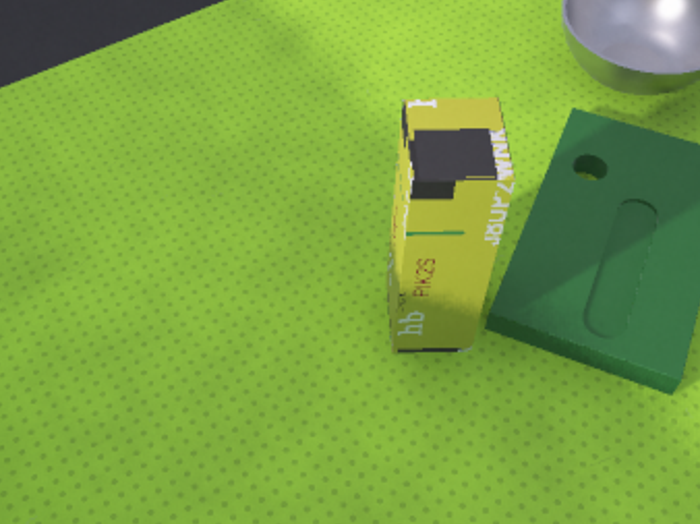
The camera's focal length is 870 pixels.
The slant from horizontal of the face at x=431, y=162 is 0 degrees.
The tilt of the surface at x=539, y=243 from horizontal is 0 degrees.
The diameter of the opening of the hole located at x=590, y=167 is 0.025 meters.
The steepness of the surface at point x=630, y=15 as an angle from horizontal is 48 degrees.
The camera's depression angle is 53 degrees.
